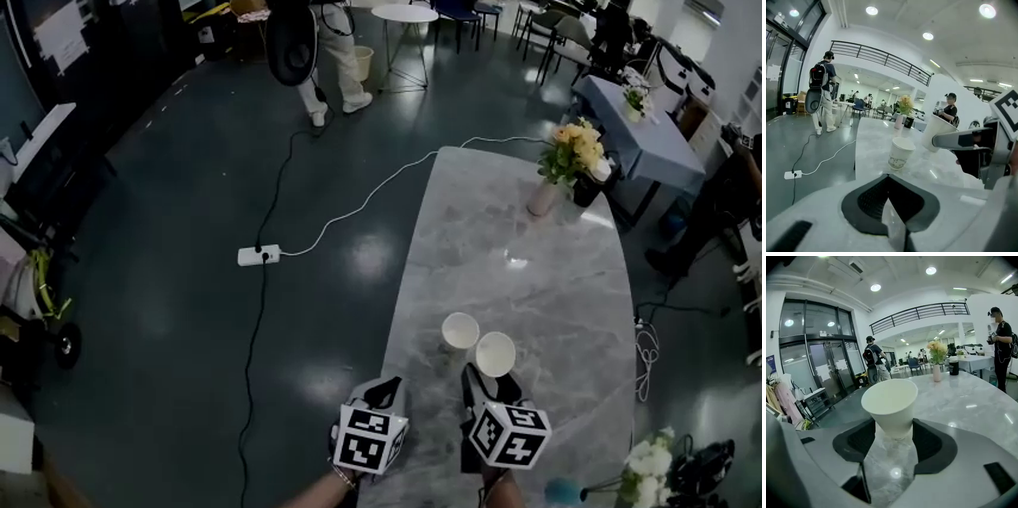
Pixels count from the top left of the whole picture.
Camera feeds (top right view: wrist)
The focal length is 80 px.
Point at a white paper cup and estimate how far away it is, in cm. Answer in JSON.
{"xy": [901, 153], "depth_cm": 21.7}
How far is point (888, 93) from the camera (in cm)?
532.3
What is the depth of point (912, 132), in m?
0.720
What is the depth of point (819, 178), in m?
0.689
